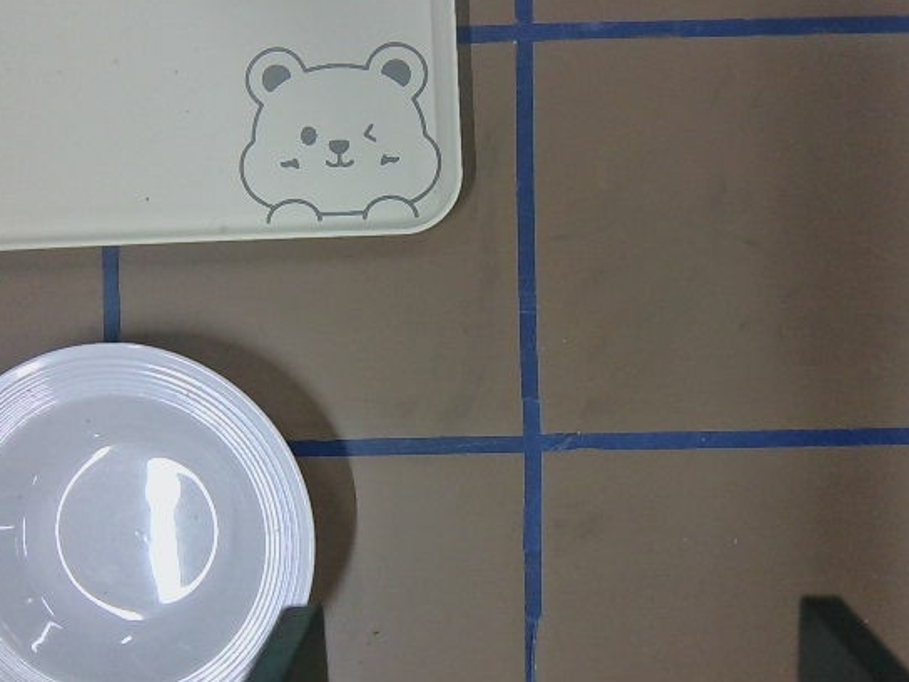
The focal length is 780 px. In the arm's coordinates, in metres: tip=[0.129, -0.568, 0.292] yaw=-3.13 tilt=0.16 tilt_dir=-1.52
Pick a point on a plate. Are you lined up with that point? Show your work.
Plate: at (122, 539)
Going straight down, the gripper lands at: (527, 461)
Error right in the image ~ -0.236 m
Error up in the image ~ -0.039 m
Image right, in the arm's axes = (cos(yaw), sin(yaw)) = (cos(-3.13), sin(-3.13)) = (-1.000, -0.012)
Image up, in the arm's axes = (-sin(yaw), cos(yaw)) = (0.012, -1.000)
Move = error right * image right + error up * image up = -0.236 * (-1.000, -0.012) + (-0.039) * (0.012, -1.000) = (0.236, 0.042) m
Target = tip + move = (0.129, -0.568) + (0.236, 0.042) = (0.365, -0.526) m
Length of the move = sqrt(0.236**2 + 0.042**2) = 0.240 m
Lined up (within 0.02 m)? 0.240 >= 0.02, so no
